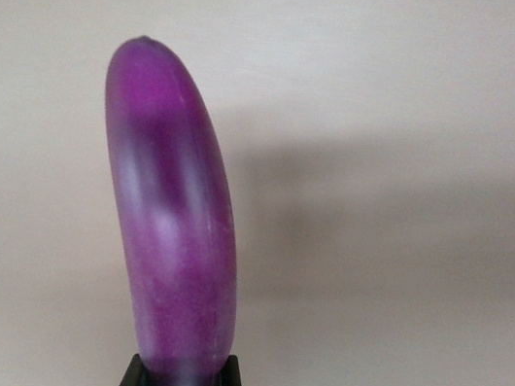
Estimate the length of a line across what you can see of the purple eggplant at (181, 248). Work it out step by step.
True span: about 3.5 cm
Edges: (125, 256), (234, 242)
Span in the image = sqrt((234 - 125)^2 + (256 - 242)^2) = 110 px
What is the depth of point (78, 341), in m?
0.406
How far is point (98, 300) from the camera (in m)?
0.384
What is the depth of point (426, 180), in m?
0.291
